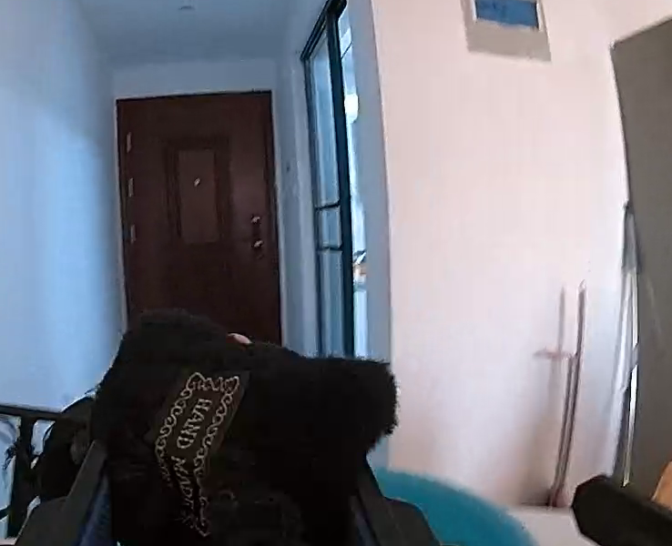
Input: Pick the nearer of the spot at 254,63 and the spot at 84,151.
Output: The spot at 84,151
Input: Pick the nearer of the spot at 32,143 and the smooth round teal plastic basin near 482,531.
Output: The smooth round teal plastic basin near 482,531
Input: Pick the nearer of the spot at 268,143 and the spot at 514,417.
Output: The spot at 514,417
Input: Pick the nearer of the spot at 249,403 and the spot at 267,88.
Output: The spot at 249,403
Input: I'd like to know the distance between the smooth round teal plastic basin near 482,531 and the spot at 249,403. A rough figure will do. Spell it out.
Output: Forty-two centimetres
